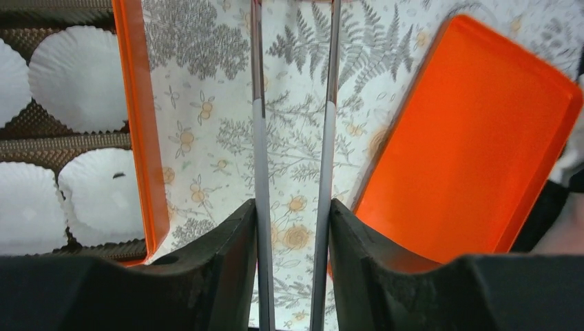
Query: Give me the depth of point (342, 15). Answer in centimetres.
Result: About 30 cm
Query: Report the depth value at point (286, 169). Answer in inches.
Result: About 13 in
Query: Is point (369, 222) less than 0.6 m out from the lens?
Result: Yep
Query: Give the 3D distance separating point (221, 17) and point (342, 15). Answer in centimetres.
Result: About 12 cm
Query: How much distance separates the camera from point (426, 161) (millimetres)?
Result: About 341 mm
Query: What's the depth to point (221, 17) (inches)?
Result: About 11 in
